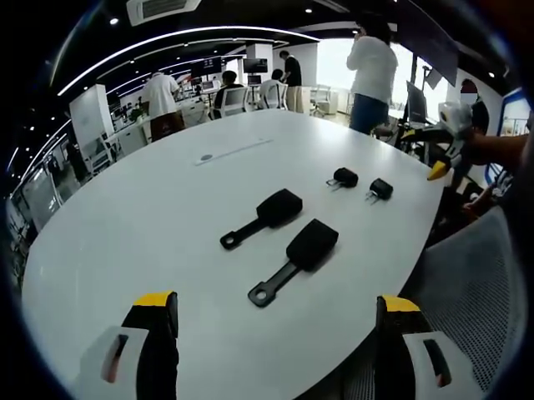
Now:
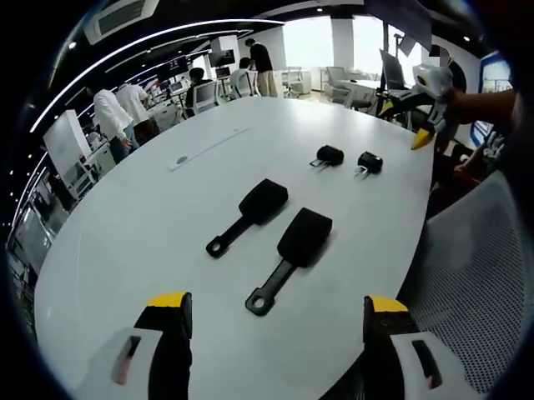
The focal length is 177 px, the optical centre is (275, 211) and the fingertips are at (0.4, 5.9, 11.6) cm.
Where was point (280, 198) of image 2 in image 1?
[295, 208]
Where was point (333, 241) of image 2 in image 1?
[337, 252]
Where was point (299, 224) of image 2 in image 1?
[308, 232]
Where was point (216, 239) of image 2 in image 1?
[230, 234]
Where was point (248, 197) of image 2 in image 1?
[265, 202]
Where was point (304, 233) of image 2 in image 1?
[311, 241]
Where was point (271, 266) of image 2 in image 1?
[278, 265]
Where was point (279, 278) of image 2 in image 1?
[283, 277]
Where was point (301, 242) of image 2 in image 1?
[308, 249]
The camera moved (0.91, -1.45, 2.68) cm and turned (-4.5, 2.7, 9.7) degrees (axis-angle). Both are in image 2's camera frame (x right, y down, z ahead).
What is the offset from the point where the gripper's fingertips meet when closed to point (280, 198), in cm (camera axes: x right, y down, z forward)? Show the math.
Same point in image 1: (295, 208)
Lens distortion: small
Without the rotation = (295, 208) rotated by (4.5, -2.7, -9.7) degrees = (285, 192)
Shift in y = 192 − 198 = -6 px, too small to triangulate
Depth by eye ≈ 28.0 cm
Right of the camera = (x − centre x) × depth / focal length = (280 − 275) × 28.0 / 177 = 0.8 cm
Down from the camera = (y − centre y) × depth / focal length = (198 − 211) × 28.0 / 177 = -2.1 cm
From the fingertips = (right, down, depth) − fingertips = (0.8, -2.1, 28.0) − (0.4, 5.9, 11.6) = (0.4, -8.0, 16.4) cm
If I closed now, would that point be between the fingertips? no
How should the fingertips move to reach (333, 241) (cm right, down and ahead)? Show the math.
Same point in image 1: (337, 252)
Lens distortion: too large to triangulate
Depth by eye ≈ 24.3 cm
Right of the camera ≈ 8.3 cm
Down from the camera ≈ 4.3 cm
From the fingertips = (right, down, depth) − fingertips = (8.3, 4.3, 24.3) − (0.4, 5.9, 11.6) = (7.9, -1.6, 12.7) cm
If I closed now, would that point be between the fingertips? no
